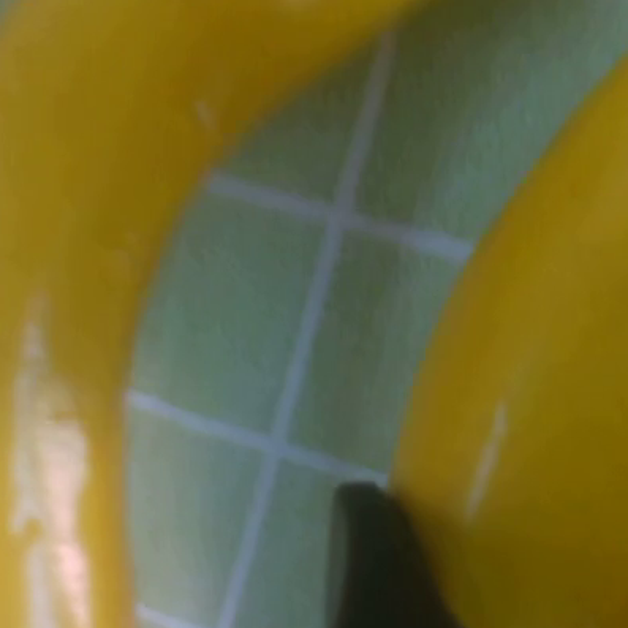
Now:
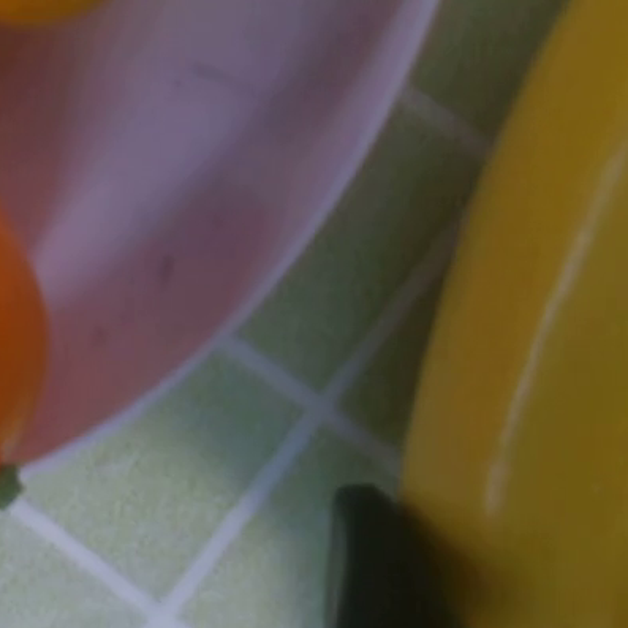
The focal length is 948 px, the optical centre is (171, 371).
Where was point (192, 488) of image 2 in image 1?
out of view
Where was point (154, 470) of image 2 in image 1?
out of view
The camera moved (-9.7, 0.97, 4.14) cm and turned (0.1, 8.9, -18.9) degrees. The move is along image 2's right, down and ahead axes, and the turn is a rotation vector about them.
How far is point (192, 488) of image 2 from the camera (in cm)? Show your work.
Match in image 1: out of view, so can't triangulate
Depth by eye: about 13.7 cm
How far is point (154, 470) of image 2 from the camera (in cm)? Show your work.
Match in image 1: out of view, so can't triangulate
Depth by eye: about 13.8 cm
